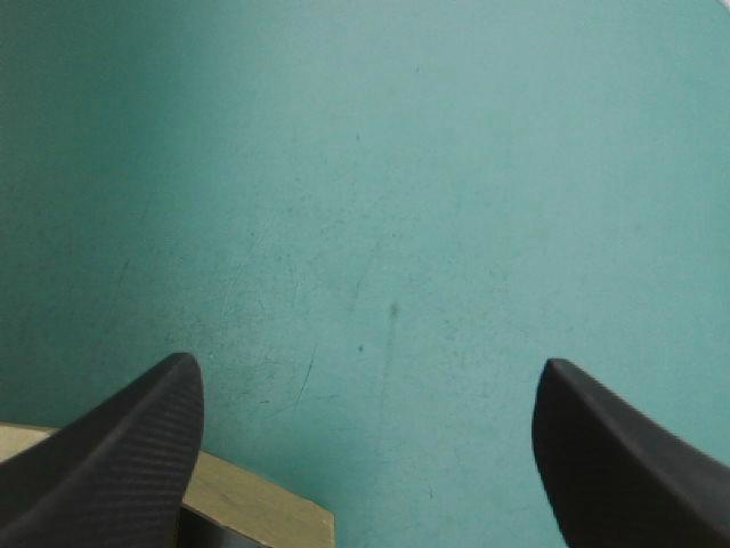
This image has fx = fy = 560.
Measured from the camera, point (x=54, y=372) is 37.4cm away.
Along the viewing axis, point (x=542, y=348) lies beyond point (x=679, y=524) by 33.9cm.
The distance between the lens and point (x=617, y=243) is 44.3cm.
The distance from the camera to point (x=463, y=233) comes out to 43.5cm.
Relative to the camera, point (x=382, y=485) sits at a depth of 37.0cm.
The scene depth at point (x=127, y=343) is 38.4cm.
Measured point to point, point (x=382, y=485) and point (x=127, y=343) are 19.6cm apart.
